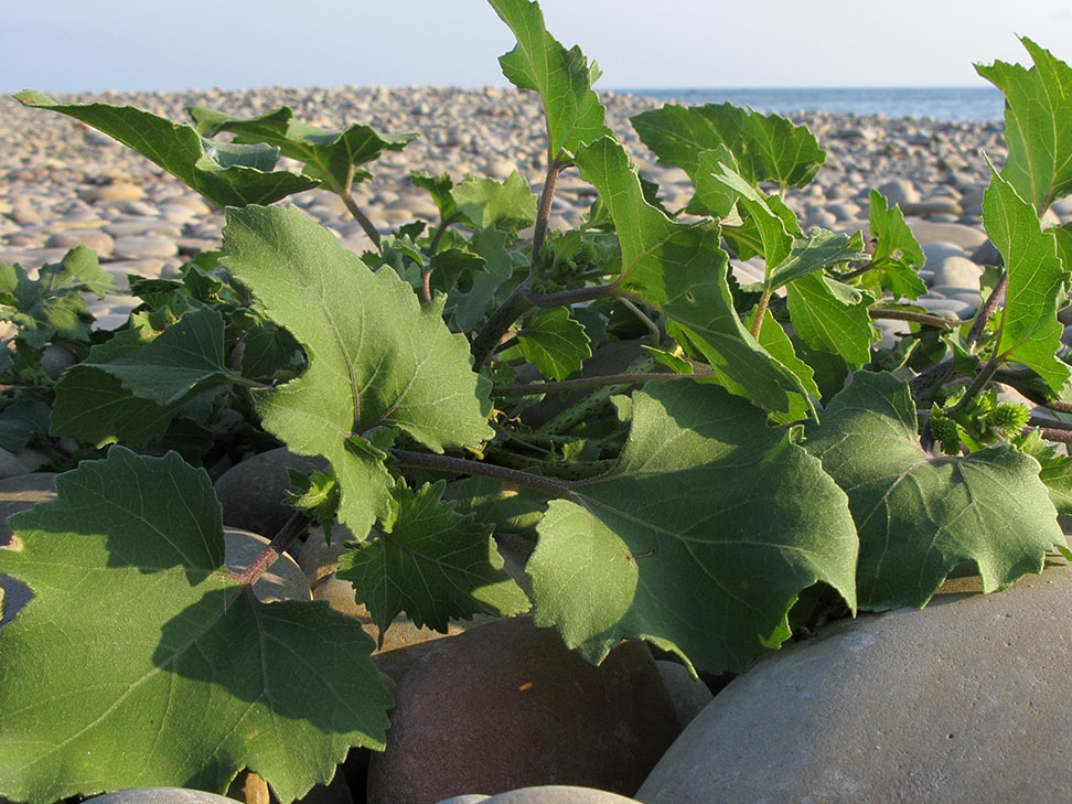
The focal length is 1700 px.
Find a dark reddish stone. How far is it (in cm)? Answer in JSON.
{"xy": [517, 720], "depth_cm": 52.6}
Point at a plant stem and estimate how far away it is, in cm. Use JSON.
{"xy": [601, 382], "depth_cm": 57.0}
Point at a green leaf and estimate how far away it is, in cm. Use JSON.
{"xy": [160, 653], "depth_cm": 49.1}
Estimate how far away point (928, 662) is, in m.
0.507
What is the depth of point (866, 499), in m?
0.528
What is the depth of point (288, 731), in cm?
49.0
